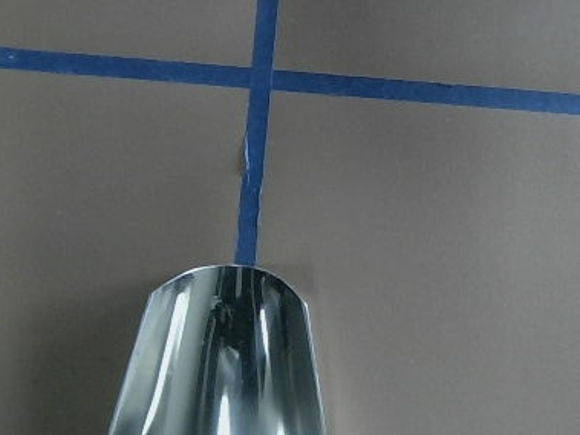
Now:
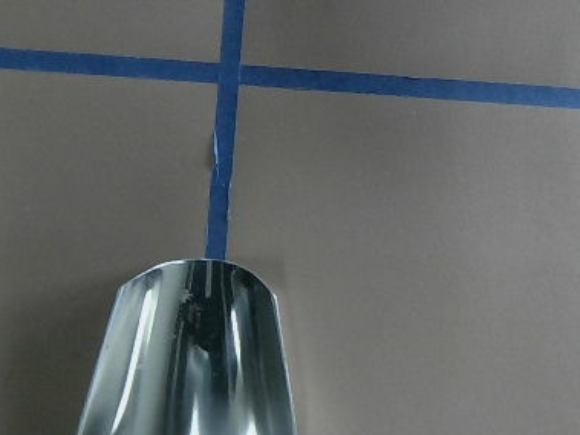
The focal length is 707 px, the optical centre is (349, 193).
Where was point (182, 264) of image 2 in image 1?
[213, 269]
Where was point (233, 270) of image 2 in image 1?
[263, 276]
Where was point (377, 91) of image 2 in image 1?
[410, 97]
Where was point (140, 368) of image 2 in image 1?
[170, 374]
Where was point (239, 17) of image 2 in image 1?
[272, 21]
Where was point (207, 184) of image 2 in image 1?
[237, 189]
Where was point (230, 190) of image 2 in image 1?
[260, 196]
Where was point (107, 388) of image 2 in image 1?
[137, 394]
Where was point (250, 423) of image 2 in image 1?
[279, 431]
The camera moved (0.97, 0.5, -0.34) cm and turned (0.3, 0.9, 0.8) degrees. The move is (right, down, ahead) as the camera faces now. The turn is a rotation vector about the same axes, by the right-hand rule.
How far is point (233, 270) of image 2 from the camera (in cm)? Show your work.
Same point in image 1: (263, 276)
Lens distortion: small
With the camera's turn undone = (263, 276) rotated by (-0.3, -0.9, -0.8) degrees = (253, 281)
Parallax in x = 253 - 233 = 20 px
Pixels from centre = 253 - 349 = -96 px
Depth = (focal length * move right - pixels from centre * move ahead) / parallax = (707 * 0.97 - (-96) * (-0.34)) / 20 = (685.79 - 32.64) / 20 = 653.15 / 20 = 32.7 cm
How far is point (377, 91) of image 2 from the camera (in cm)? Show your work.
Same point in image 1: (410, 97)
Lens distortion: small
With the camera's turn undone = (410, 97) rotated by (-0.3, -0.9, -0.8) degrees = (397, 100)
Parallax in x = 397 - 377 = 20 px
Pixels from centre = 397 - 349 = 48 px
Depth = (focal length * move right - pixels from centre * move ahead) / parallax = (707 * 0.97 - 48 * (-0.34)) / 20 = (685.79 - (-16.32)) / 20 = 702.11 / 20 = 35.1 cm
